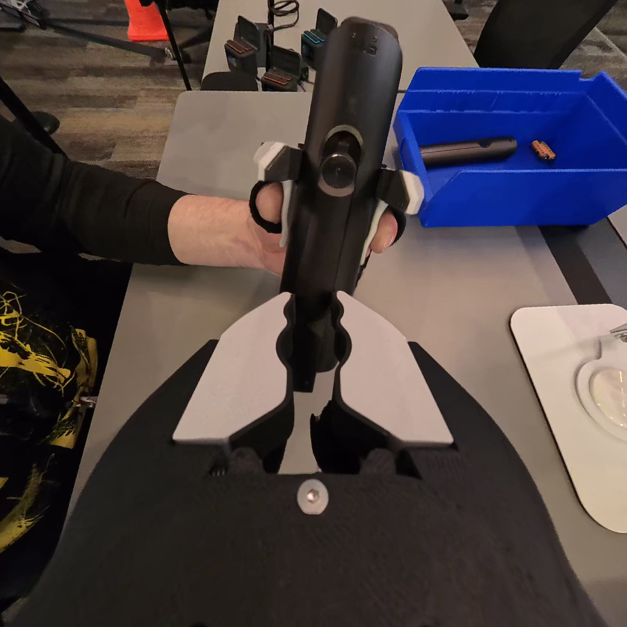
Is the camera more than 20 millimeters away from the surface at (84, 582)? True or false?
true

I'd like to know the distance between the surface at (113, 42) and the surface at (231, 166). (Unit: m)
2.722 meters

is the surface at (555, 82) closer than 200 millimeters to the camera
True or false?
false

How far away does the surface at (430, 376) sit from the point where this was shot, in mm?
81 millimeters

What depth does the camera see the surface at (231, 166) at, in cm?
42.3 centimeters

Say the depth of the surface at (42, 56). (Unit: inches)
75.0 inches

